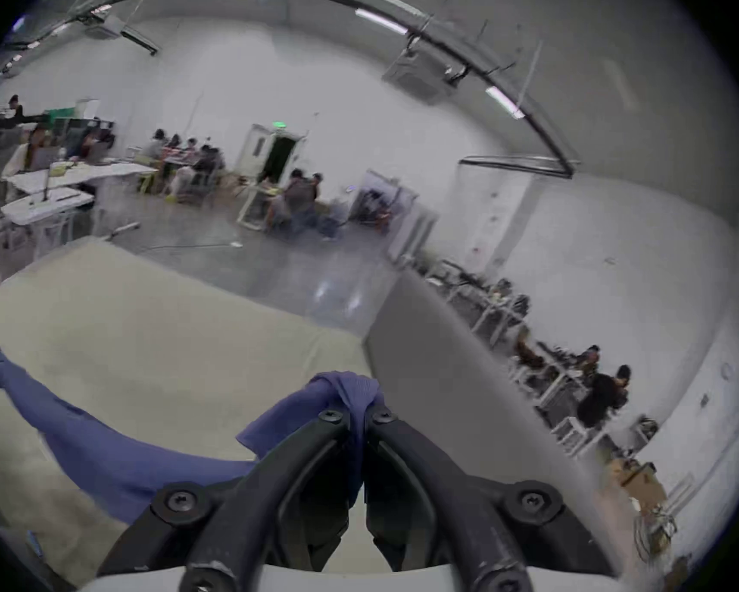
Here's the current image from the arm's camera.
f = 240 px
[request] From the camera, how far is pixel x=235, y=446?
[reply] 2 ft
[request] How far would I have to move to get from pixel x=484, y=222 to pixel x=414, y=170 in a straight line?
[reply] 9 ft
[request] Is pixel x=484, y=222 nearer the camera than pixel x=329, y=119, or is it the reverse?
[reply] pixel x=329, y=119
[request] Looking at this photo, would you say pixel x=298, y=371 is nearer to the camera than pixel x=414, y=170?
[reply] yep
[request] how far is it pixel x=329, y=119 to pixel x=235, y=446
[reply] 23 ft
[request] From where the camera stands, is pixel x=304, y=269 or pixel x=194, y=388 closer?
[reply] pixel x=194, y=388
